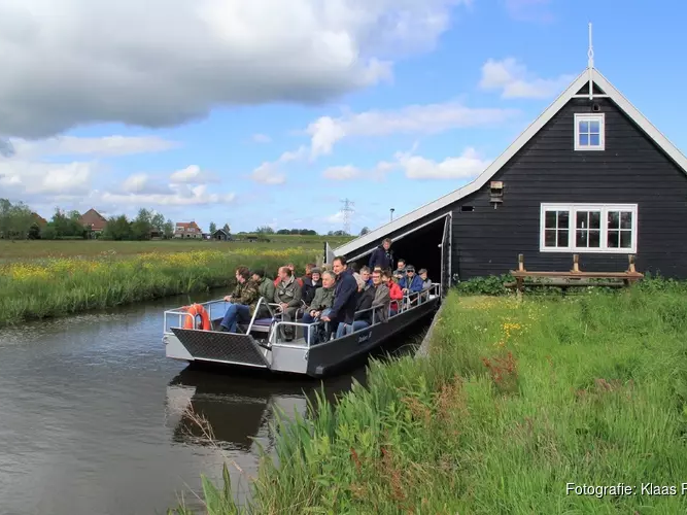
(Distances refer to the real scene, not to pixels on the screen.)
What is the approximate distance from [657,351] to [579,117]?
34.3ft

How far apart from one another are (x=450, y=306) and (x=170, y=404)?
643cm

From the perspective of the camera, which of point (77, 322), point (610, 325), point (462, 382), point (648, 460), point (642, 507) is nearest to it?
point (642, 507)

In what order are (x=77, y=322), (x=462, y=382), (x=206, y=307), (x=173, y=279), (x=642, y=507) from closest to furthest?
(x=642, y=507) → (x=462, y=382) → (x=206, y=307) → (x=77, y=322) → (x=173, y=279)

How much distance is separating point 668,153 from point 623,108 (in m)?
1.71

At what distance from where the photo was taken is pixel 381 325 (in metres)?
12.5

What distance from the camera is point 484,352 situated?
740 cm

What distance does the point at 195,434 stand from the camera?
779 cm

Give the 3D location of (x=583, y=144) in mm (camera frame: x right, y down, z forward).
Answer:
(6544, -3074, 16391)

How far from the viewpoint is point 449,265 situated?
17.1m

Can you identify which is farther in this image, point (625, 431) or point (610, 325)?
point (610, 325)

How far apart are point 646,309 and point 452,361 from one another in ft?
16.7

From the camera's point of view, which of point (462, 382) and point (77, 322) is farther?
point (77, 322)

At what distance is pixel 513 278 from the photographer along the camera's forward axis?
1647cm

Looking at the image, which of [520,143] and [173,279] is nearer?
[520,143]

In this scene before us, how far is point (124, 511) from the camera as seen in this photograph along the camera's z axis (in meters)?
5.56

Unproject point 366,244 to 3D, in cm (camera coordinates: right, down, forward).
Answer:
(65, -37, 1716)

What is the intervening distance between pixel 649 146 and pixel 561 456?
14.4 m

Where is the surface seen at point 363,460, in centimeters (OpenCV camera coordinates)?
(15, 158, 465)

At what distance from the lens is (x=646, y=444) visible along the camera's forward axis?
4.39m

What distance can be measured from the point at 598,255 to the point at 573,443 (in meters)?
13.2

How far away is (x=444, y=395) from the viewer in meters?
5.71

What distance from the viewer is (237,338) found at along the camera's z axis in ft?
30.9
